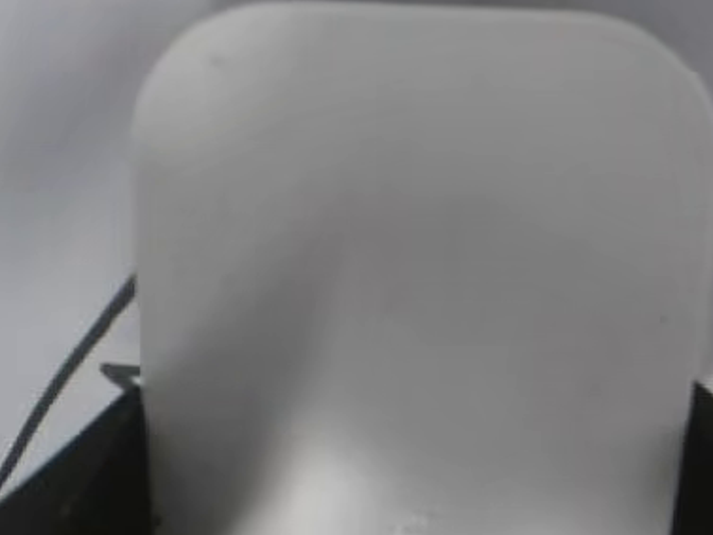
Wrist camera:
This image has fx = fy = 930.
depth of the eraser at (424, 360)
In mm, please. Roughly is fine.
97 millimeters from the camera.
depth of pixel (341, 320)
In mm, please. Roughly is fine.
97 millimeters from the camera.
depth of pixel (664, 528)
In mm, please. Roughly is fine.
105 millimeters from the camera.
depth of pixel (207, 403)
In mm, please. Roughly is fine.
102 millimeters from the camera.
